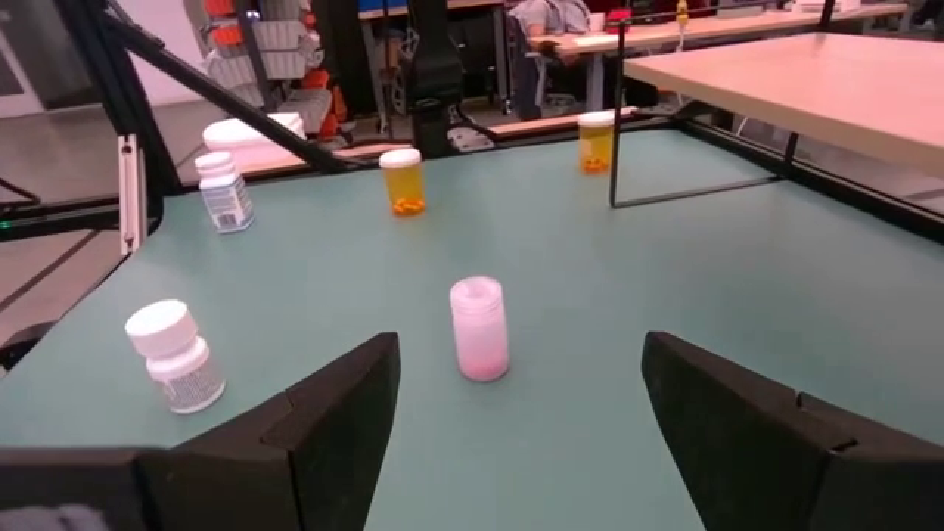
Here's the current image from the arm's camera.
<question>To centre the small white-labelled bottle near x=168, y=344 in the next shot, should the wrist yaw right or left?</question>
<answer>left</answer>
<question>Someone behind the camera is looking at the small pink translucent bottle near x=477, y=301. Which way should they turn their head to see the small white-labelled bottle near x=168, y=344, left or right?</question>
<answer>left</answer>
